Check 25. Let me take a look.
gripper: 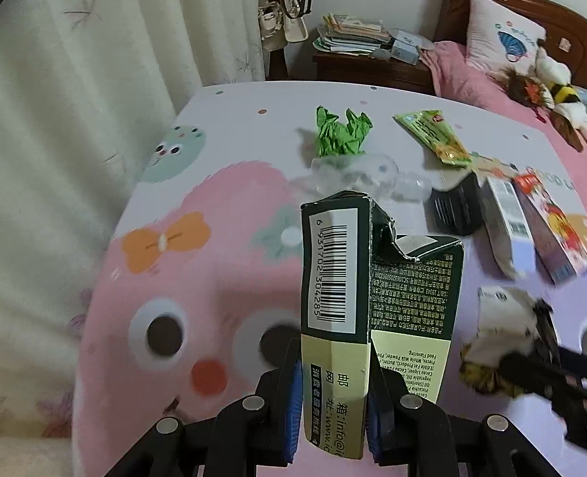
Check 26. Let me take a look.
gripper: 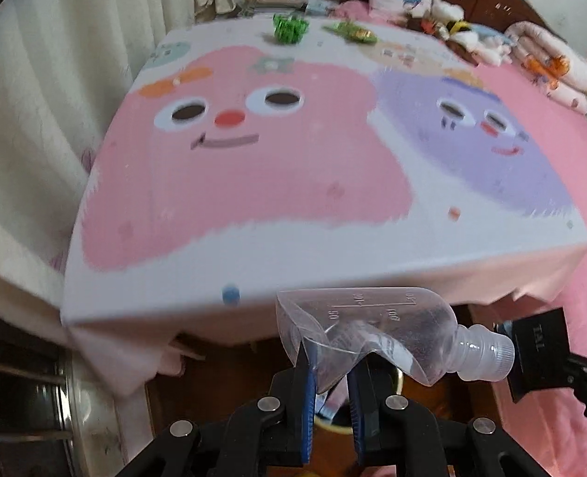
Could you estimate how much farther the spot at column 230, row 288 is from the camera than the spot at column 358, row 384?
0.122 metres
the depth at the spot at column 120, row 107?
0.328 metres
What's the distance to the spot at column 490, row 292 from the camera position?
0.306 metres
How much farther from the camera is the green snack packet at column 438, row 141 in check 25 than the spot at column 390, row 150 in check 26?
0.046 metres
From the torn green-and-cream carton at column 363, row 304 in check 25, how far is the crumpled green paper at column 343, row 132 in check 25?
0.262 metres
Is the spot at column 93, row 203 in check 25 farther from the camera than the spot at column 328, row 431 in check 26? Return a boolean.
false
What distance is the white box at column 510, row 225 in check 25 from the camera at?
0.227 metres
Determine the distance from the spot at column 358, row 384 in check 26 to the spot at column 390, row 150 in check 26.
0.263 metres
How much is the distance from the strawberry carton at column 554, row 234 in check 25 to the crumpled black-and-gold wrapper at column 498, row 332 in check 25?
0.192 metres
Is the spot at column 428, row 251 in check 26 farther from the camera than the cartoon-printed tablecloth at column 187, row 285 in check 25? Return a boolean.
false
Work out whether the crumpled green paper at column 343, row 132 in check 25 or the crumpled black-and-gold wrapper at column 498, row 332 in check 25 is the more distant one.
the crumpled green paper
